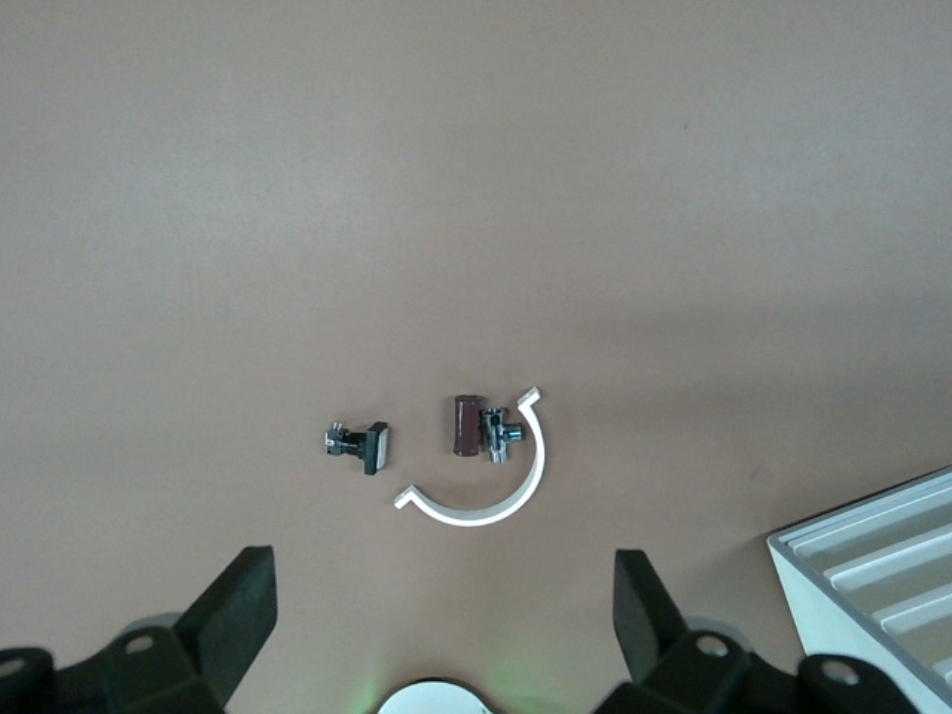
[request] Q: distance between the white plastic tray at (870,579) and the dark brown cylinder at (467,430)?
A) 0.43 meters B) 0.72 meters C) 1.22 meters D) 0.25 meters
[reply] A
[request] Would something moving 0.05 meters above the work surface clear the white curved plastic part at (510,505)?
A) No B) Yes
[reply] B
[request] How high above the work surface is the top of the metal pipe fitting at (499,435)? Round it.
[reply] 0.02 meters
